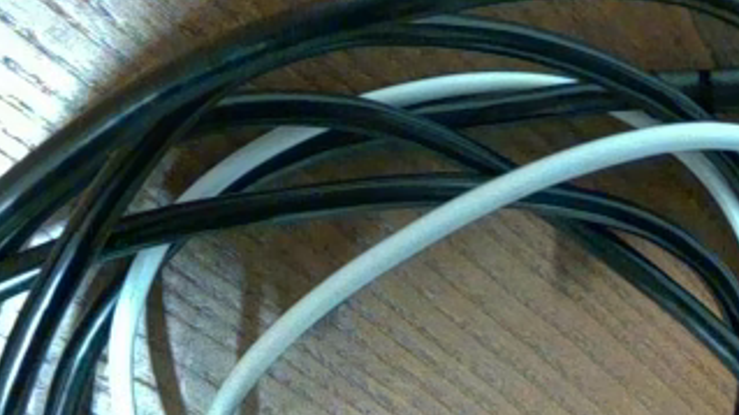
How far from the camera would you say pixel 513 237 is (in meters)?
0.11

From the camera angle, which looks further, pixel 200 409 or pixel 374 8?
pixel 200 409

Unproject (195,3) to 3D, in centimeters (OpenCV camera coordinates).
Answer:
(-2.2, -2.6, 9.6)

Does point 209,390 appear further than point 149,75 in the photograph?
Yes

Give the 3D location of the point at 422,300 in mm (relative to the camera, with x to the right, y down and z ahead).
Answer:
(8, 14, 115)

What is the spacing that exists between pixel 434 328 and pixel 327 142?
35 mm

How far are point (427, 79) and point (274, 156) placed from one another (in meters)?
0.02

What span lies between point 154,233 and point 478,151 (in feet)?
0.14

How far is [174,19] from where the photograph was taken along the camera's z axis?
9.7 centimetres

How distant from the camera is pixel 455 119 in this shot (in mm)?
102

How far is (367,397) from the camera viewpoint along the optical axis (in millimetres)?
119

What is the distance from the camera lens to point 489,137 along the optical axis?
107 mm

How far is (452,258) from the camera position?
0.11 m

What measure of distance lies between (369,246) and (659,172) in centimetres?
4.6

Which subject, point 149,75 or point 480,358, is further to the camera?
point 480,358

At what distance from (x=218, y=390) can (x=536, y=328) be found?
0.05 meters

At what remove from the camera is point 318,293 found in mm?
109

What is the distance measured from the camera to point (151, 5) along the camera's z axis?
96mm

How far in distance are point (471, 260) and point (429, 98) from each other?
27 millimetres

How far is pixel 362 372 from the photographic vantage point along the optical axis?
118 mm

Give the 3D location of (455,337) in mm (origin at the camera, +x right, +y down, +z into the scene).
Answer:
(14, 20, 118)
